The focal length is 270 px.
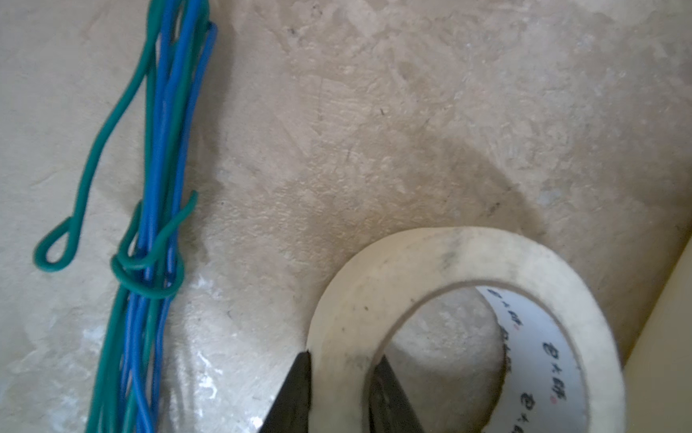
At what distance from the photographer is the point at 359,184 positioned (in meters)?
0.123

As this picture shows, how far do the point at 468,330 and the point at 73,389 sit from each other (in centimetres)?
17.0

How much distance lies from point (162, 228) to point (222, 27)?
0.085 metres

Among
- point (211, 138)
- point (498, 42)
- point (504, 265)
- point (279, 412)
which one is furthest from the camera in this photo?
point (498, 42)

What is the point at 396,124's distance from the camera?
0.127 meters

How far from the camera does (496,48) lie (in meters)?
0.135

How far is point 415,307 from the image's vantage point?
8.4 centimetres

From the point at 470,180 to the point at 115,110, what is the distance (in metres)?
0.148

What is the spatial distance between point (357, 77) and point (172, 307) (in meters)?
0.125

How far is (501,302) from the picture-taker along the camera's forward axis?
0.382 feet

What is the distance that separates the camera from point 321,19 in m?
0.123

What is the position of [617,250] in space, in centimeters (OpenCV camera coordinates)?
(14.2, 1.7, 14.2)

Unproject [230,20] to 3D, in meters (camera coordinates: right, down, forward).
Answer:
(-0.051, -0.081, 0.117)

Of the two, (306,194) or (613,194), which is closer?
(306,194)

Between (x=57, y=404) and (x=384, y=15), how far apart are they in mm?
208

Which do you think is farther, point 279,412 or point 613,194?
point 613,194

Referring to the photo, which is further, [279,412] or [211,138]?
[211,138]

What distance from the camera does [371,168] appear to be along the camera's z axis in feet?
0.408

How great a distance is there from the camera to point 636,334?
14.1 cm

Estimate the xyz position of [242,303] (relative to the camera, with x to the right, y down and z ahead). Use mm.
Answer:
(-45, 35, 115)

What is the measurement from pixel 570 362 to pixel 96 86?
20.6 cm

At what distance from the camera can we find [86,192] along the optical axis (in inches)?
3.55

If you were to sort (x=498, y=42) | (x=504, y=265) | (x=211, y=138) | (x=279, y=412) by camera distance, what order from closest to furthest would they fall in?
(x=279, y=412) < (x=504, y=265) < (x=211, y=138) < (x=498, y=42)
